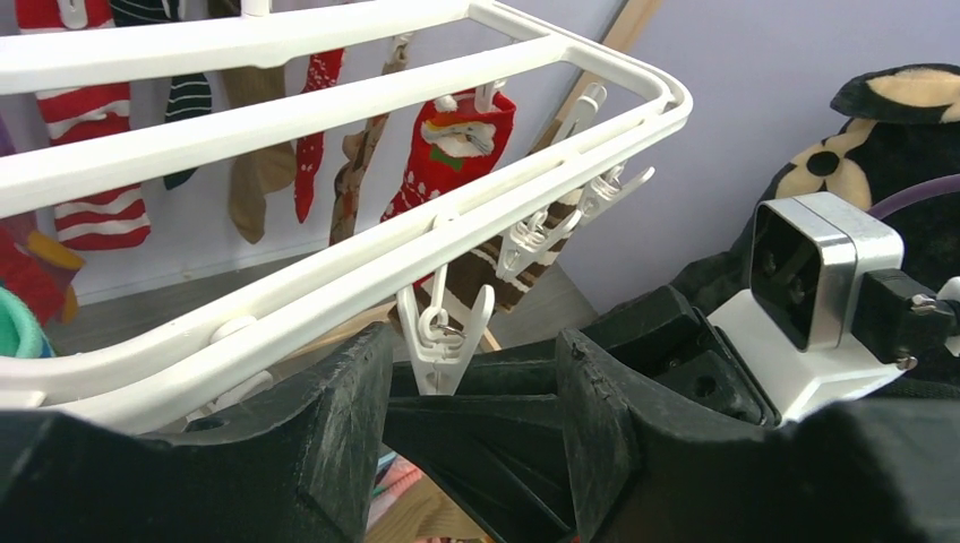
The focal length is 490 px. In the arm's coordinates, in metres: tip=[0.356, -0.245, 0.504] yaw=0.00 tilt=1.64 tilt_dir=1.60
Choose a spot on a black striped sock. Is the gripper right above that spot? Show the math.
Black striped sock: pixel (181, 106)
Spot straight below the gripper: (439, 384)
Offset right in the picture ≈ -0.212 m
Offset up in the picture ≈ 0.319 m
Picture right, in the arm's axes = (cos(yaw), sin(yaw)) = (cos(0.00), sin(0.00)) = (1.000, 0.000)
Picture up, in the arm's axes = (-sin(yaw), cos(yaw)) = (0.000, 1.000)
Move = offset right × picture right + offset up × picture up = -0.212 × (1.000, 0.000) + 0.319 × (0.000, 1.000) = (-0.212, 0.319) m
Goal = tip + move = (0.356, -0.245) + (-0.212, 0.319) = (0.144, 0.074) m
Distance to move = √((-0.212)² + 0.319²) = 0.383 m
Lined up (within 0.02 m)? 0.383 ≥ 0.02, so no
